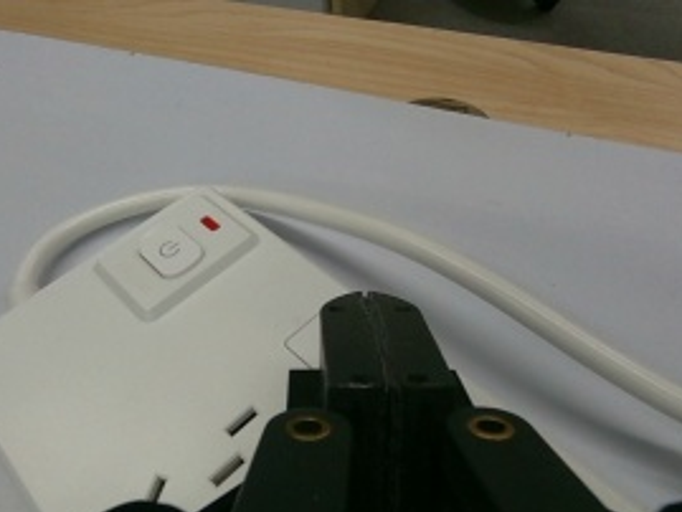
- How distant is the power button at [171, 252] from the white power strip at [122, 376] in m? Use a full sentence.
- In the real scene, the white power strip at [122, 376] and the power button at [171, 252] are separated by 0.037 meters, point to point.
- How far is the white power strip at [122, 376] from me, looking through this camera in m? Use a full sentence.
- The distance between the lens and the white power strip at [122, 376] is 0.131 meters.
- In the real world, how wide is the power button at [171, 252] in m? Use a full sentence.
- The real width of the power button at [171, 252] is roughly 0.013 meters.
